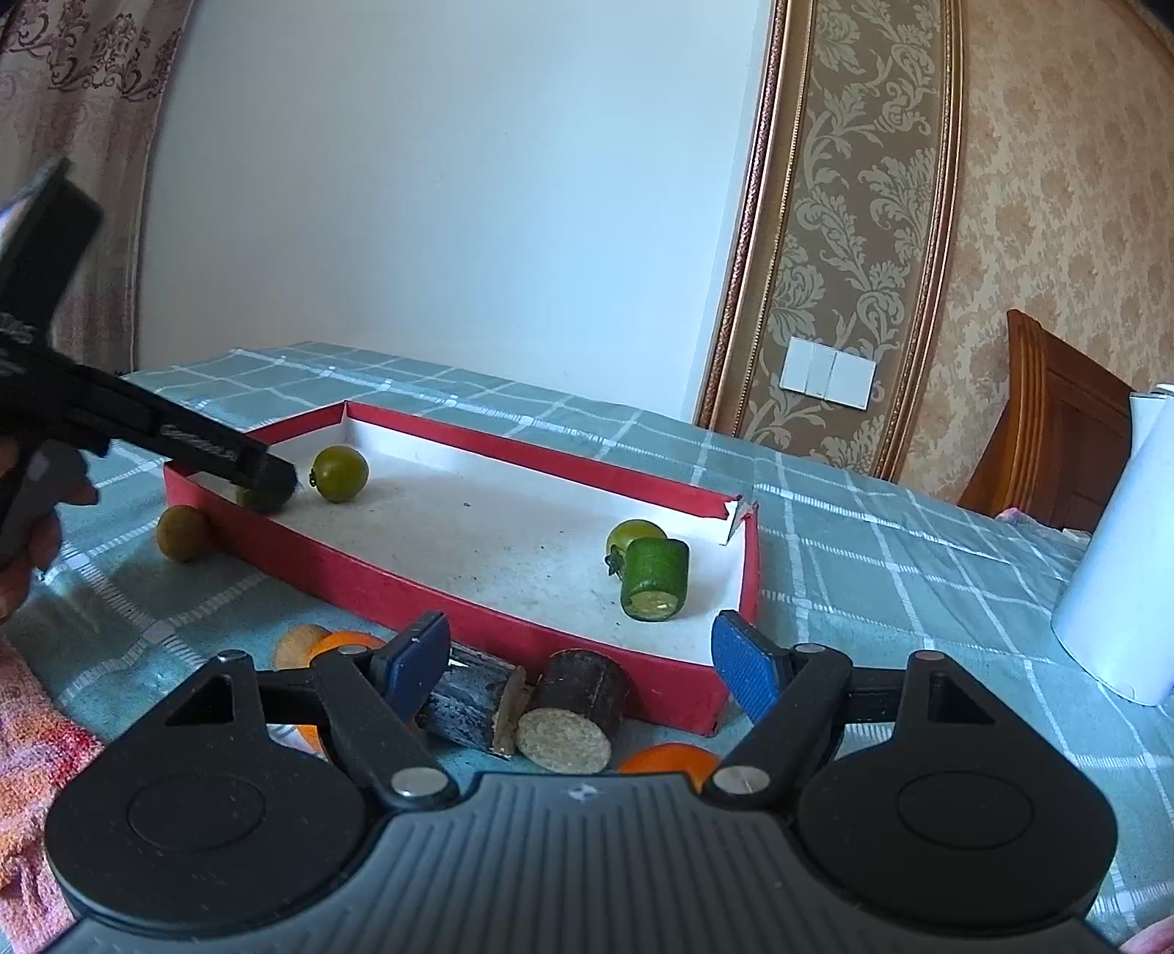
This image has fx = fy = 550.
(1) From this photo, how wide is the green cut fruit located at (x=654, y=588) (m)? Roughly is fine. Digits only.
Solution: 0.03
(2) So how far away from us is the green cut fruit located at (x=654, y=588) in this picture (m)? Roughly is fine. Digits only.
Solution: 0.25
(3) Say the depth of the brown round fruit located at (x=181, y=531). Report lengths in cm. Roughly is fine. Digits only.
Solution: 22
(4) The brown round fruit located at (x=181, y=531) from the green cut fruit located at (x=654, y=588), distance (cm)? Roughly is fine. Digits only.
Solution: 23
